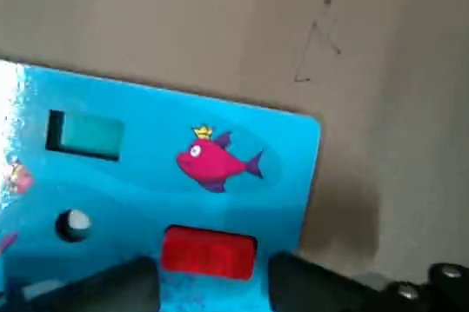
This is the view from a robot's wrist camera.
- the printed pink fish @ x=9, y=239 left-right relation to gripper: left
